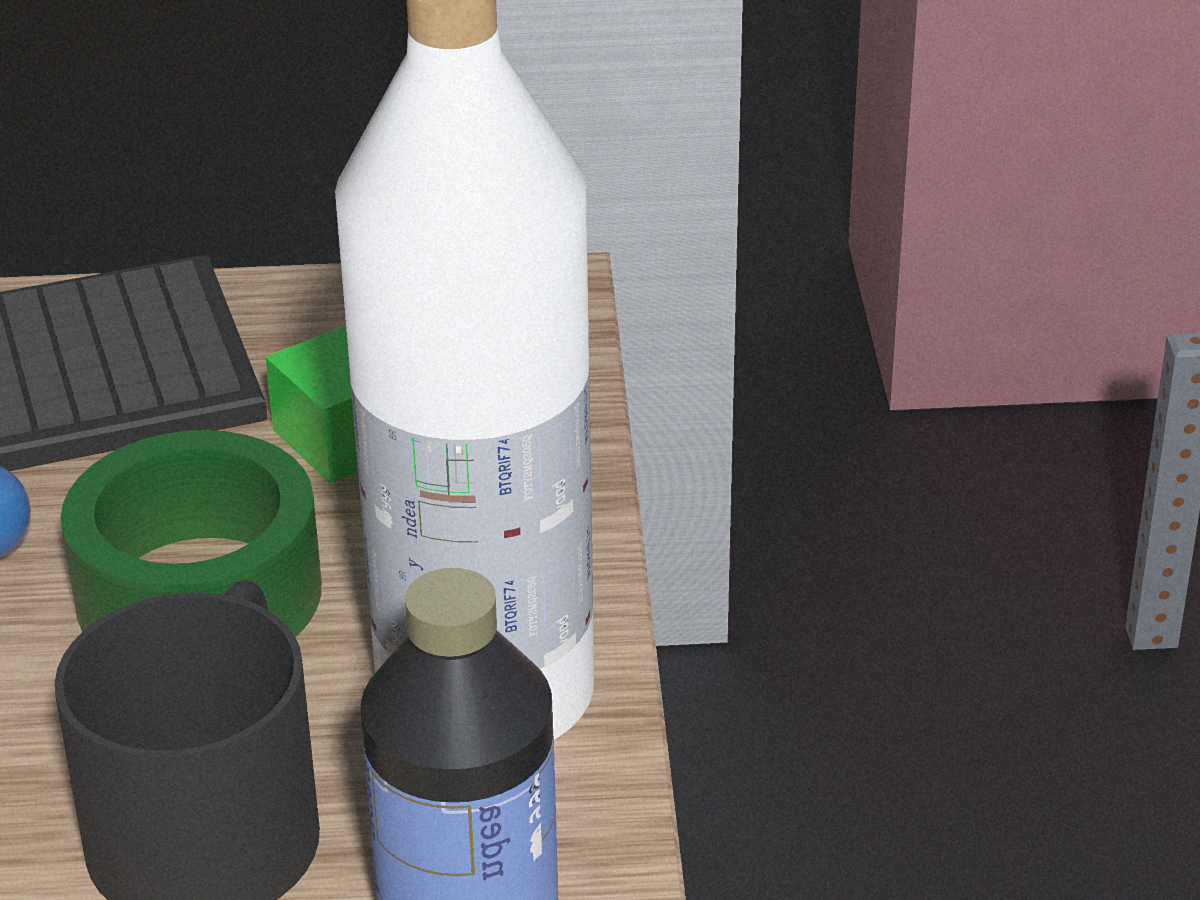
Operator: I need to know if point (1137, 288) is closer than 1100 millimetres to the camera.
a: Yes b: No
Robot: b
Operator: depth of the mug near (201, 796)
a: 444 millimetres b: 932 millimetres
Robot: b
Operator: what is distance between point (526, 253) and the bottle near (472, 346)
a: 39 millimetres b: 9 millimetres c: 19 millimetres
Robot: a
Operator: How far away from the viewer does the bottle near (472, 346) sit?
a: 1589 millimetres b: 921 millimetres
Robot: b
